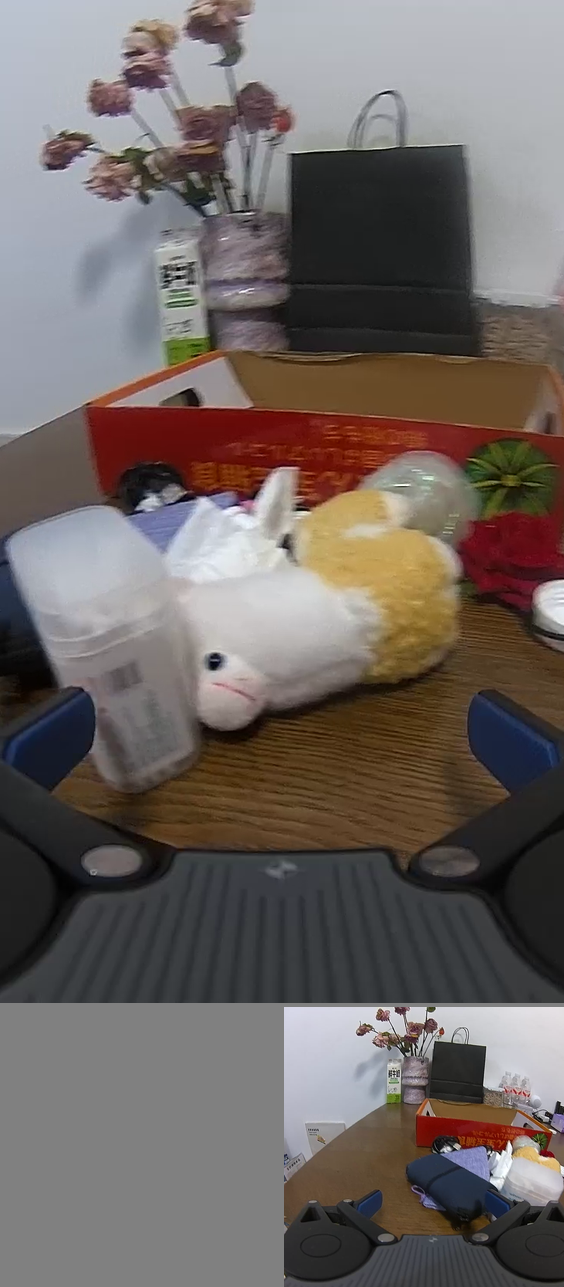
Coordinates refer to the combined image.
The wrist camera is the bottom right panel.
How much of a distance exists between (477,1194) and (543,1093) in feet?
3.21

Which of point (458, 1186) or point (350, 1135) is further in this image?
point (350, 1135)

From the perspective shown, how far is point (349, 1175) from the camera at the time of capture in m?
0.26

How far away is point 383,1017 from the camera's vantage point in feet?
1.77

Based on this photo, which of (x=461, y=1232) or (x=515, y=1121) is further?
(x=515, y=1121)

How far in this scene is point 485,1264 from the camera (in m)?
0.04

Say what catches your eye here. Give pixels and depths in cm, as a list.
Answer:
- purple tissue pack (562, 1122): 55.2 cm
- purple knitted cloth (469, 1159): 27.3 cm
- open red cardboard box (478, 1134): 32.9 cm
- black paper bag (457, 1071): 70.5 cm
- folded navy umbrella (445, 1179): 20.6 cm
- milk carton (394, 1081): 77.4 cm

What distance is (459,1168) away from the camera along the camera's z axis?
0.23 metres

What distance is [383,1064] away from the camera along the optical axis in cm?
83.3

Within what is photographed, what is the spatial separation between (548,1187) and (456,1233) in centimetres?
11.4

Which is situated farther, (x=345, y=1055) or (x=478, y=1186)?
(x=345, y=1055)

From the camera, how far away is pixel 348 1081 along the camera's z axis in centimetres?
89.4

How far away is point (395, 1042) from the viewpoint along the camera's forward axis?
2.211ft

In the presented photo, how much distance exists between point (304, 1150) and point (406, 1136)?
1.31m

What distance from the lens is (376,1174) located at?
0.27 metres

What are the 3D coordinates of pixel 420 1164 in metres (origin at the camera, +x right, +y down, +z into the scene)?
(-0.006, 0.027, 0.242)

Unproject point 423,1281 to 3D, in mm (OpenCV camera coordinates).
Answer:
(-1, 40, 36)

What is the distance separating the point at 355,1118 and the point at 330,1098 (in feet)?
0.83
